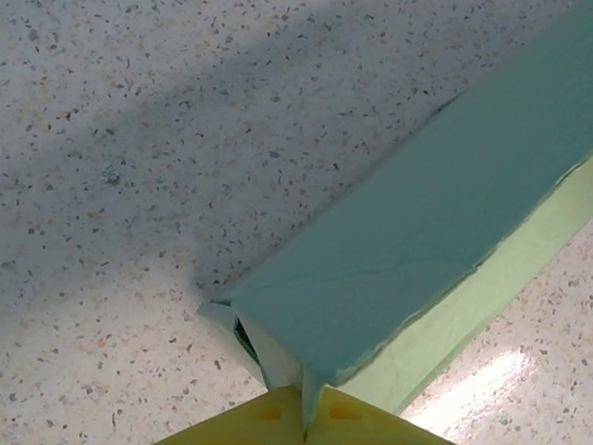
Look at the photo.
Depth reading at pixel <11, 327>?
About 7.9 inches.

Depth reading at pixel <204, 116>?
About 8.8 inches.

Depth reading at pixel <271, 154>?
About 8.9 inches.

